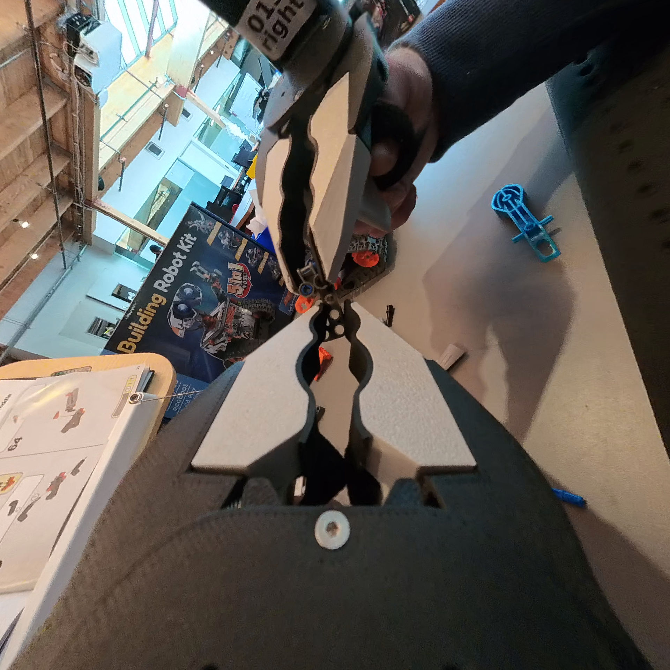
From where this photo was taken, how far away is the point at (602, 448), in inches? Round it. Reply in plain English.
The point at (602, 448) sits 6 inches from the camera.
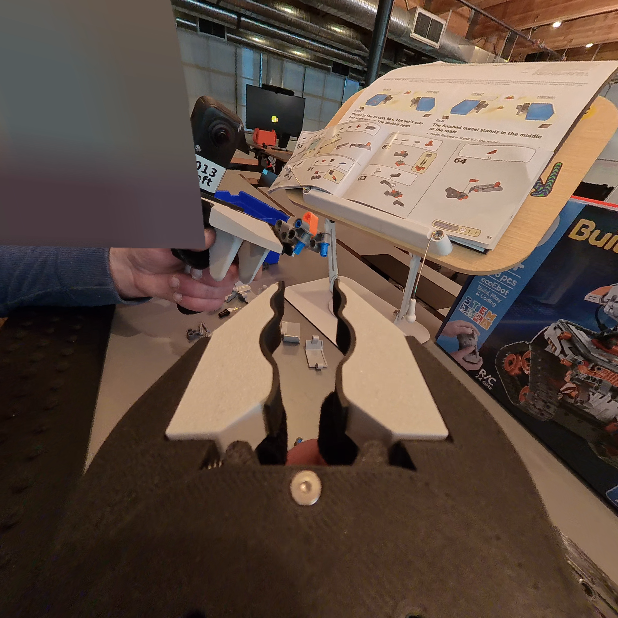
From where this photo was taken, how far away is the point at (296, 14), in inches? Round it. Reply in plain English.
The point at (296, 14) sits 168 inches from the camera.
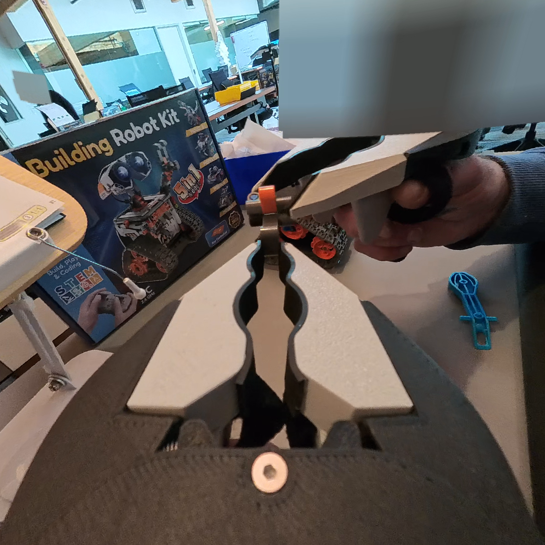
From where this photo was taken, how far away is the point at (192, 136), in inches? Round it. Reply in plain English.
The point at (192, 136) sits 17 inches from the camera.
